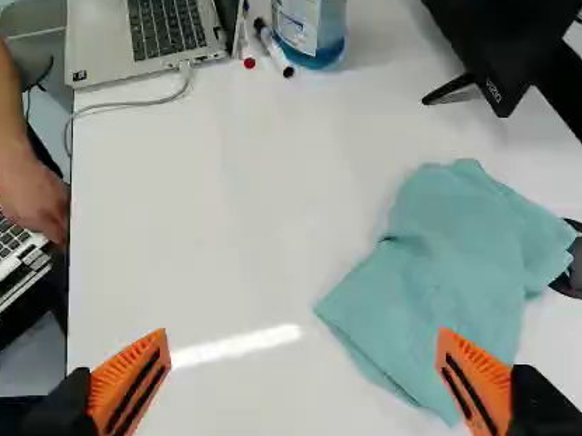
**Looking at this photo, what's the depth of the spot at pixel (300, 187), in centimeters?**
39.2

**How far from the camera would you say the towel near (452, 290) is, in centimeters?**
29.9

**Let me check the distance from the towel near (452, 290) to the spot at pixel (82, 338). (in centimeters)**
35.3

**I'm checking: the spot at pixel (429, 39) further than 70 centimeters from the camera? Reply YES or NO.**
NO

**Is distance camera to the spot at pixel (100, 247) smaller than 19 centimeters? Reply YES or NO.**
NO

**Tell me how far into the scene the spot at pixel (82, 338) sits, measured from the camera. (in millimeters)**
310

